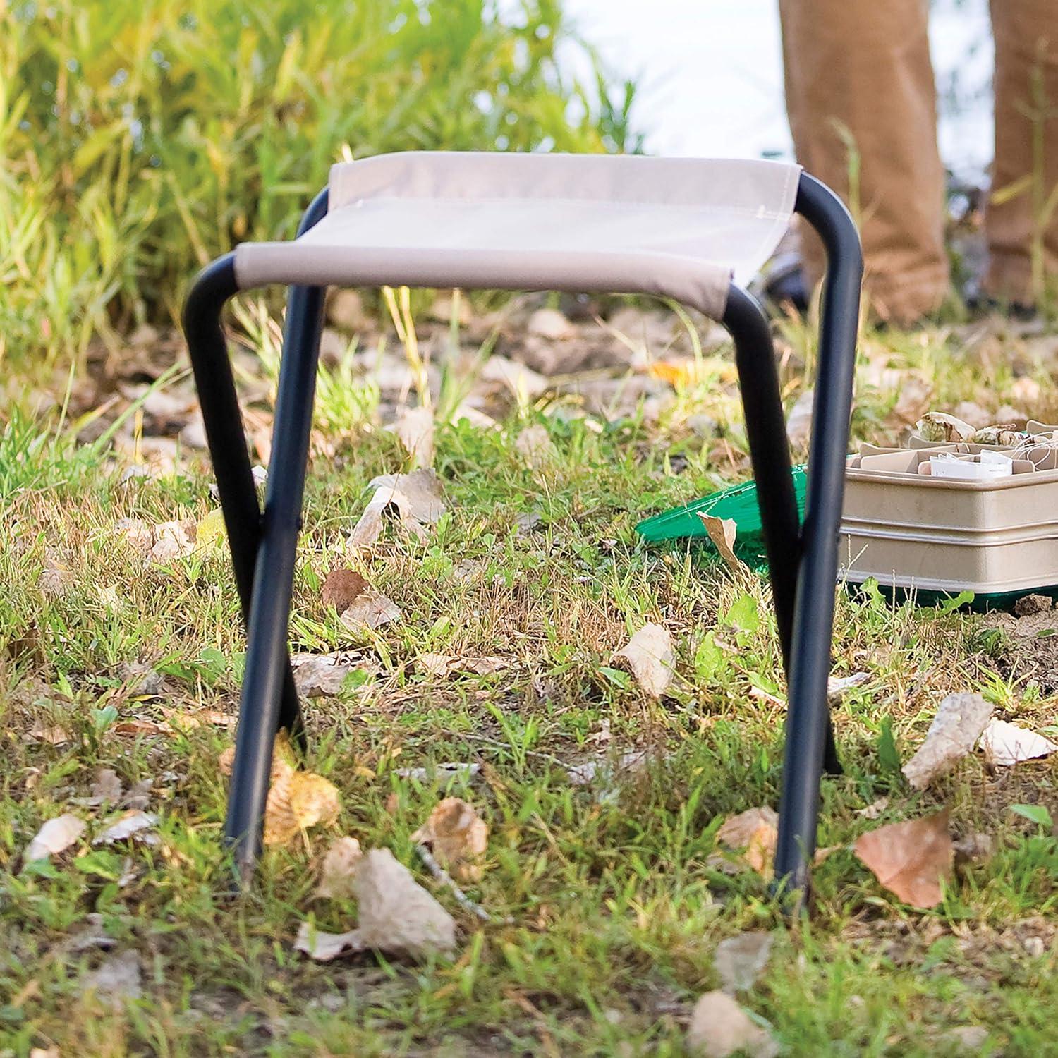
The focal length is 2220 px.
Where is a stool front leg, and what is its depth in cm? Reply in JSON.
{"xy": [818, 539], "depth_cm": 133.0}
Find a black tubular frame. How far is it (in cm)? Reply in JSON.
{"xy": [770, 470], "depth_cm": 132.0}
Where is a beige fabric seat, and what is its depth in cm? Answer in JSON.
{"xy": [539, 223], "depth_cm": 133.2}
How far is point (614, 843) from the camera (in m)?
1.415
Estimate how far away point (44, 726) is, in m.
1.551
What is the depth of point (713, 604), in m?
1.764
